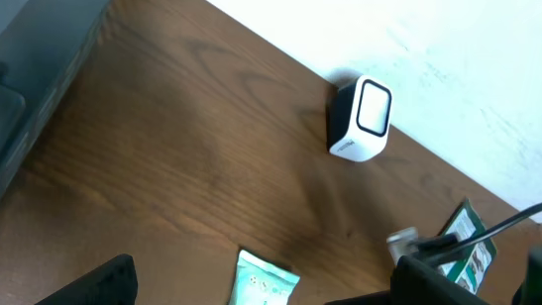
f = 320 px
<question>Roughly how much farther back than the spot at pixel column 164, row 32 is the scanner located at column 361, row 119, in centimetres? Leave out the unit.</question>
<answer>7.1</answer>
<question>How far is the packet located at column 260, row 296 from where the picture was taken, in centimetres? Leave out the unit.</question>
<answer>39.5</answer>
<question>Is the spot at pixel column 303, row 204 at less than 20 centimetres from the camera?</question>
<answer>no</answer>
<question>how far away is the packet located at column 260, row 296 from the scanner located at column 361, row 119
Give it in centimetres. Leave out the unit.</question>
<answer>30.5</answer>
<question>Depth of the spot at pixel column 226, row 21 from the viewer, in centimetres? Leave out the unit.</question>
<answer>51.8</answer>
